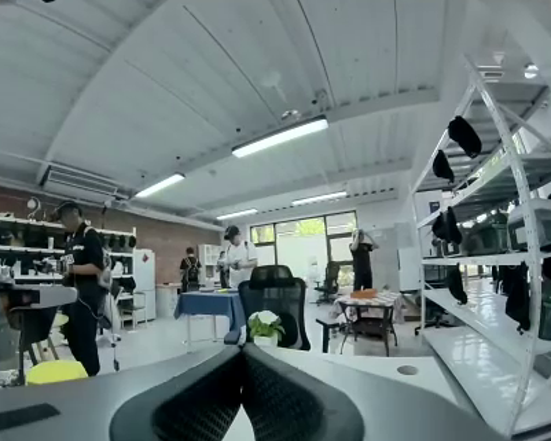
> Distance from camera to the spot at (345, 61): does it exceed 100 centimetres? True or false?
true
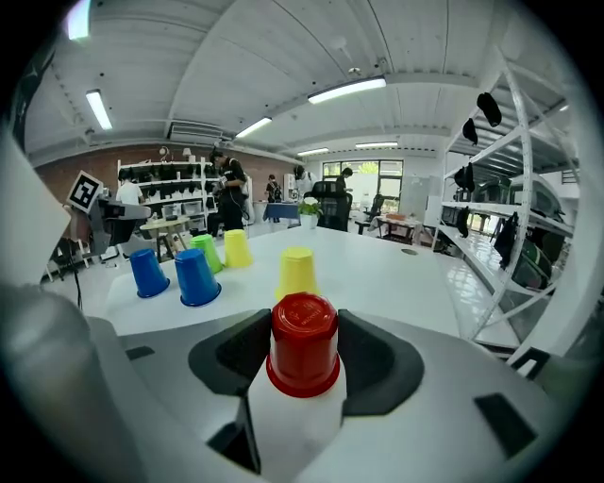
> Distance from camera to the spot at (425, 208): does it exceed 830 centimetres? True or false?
false
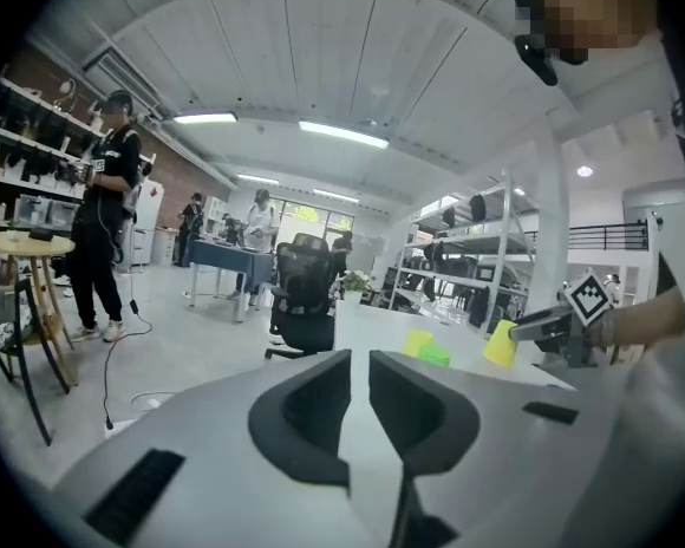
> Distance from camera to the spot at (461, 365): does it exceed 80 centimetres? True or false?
false
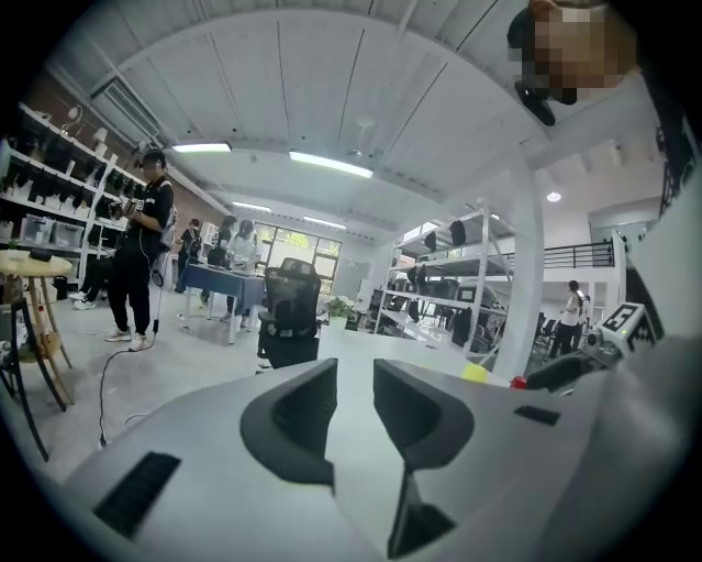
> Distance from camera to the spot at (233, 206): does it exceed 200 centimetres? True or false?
true
